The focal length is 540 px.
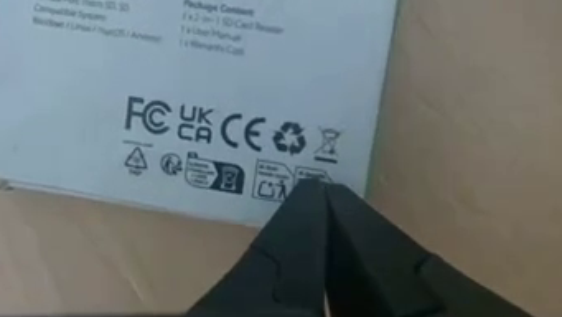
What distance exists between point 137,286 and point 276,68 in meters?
0.057

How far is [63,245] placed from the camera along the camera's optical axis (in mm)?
122

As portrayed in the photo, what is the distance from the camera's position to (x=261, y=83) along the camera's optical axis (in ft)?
0.335

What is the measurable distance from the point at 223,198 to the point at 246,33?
0.032 metres

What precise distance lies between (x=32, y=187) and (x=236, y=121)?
1.78 inches

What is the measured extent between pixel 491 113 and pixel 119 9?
0.077m

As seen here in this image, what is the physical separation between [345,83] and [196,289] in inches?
2.16

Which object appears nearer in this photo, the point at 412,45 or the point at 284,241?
the point at 284,241

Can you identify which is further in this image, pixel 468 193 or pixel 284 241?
pixel 468 193

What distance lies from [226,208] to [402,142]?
3.8cm

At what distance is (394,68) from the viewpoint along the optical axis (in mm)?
109

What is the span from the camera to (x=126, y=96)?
0.105 m

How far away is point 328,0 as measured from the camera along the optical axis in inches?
3.91

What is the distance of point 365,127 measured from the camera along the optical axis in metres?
0.101

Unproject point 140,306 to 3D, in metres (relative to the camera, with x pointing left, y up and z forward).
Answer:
(0.031, -0.032, 0.120)

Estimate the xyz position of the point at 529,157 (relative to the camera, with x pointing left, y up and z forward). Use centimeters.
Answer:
(-5.0, 0.0, 10.7)

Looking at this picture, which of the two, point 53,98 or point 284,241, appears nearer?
point 284,241

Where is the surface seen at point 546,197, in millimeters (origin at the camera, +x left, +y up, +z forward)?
(-53, -8, 107)

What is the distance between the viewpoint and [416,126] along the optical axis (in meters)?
0.110

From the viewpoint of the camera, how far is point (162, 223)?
118 millimetres

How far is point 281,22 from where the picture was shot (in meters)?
0.100
